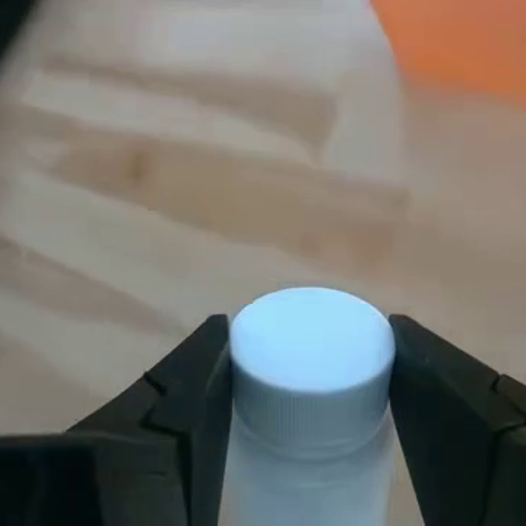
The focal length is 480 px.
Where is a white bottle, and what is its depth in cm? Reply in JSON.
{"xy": [310, 453], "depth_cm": 9.0}
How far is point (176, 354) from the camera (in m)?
0.08
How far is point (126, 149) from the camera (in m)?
0.27
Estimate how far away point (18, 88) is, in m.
0.34
